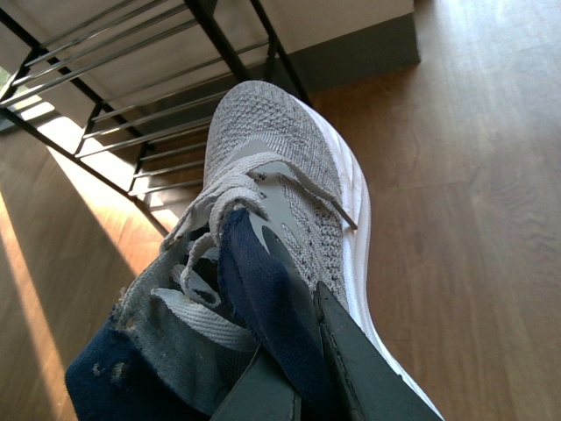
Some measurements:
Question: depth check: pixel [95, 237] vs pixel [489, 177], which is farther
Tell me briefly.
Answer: Comparing pixel [489, 177] and pixel [95, 237], the more distant object is pixel [95, 237].

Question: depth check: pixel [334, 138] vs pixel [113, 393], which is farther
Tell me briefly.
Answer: Comparing pixel [113, 393] and pixel [334, 138], the more distant object is pixel [334, 138].

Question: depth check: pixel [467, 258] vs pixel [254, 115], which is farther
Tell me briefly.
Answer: Comparing pixel [254, 115] and pixel [467, 258], the more distant object is pixel [467, 258].

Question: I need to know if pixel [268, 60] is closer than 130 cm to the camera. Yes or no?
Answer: yes

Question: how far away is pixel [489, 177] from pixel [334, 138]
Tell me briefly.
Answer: Taking depth into account, pixel [334, 138] and pixel [489, 177] are 51.4 cm apart.

